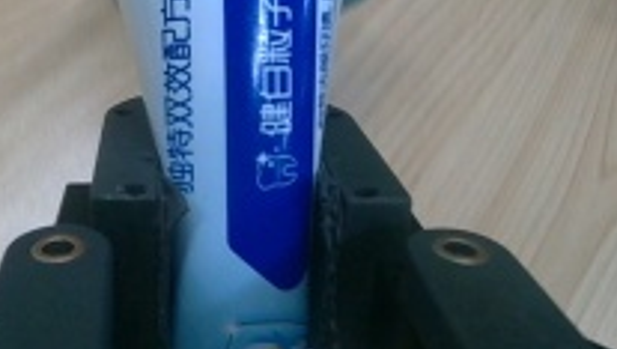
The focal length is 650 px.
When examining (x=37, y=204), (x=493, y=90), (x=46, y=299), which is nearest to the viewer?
(x=46, y=299)

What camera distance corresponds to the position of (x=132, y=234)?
0.240 feet

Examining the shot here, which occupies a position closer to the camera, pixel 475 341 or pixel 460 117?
pixel 475 341

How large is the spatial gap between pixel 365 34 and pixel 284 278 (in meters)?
0.21

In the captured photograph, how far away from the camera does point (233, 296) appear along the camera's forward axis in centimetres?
8.0

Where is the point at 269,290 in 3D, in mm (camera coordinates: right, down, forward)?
(-5, 14, 81)

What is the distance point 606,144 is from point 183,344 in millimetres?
248

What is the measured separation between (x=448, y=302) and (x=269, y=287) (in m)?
0.02

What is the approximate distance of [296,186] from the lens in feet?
0.26

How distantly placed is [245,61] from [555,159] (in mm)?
229

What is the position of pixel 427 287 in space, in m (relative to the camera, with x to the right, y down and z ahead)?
(0.012, 0.012, 0.071)

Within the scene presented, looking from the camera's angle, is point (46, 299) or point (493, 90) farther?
point (493, 90)

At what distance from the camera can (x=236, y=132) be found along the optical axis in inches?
2.97

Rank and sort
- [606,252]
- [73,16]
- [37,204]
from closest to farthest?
[37,204] → [73,16] → [606,252]

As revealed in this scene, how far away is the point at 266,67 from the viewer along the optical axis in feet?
0.24

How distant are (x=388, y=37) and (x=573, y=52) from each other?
0.08 m

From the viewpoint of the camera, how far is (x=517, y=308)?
2.74 inches

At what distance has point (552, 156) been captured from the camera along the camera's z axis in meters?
0.28

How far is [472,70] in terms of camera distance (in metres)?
0.29

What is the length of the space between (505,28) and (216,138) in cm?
25.4

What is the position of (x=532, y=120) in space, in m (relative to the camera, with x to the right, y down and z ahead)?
(0.088, -0.022, 0.283)

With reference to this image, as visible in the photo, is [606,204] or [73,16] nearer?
[73,16]

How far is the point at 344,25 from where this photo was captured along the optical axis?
28.0 centimetres
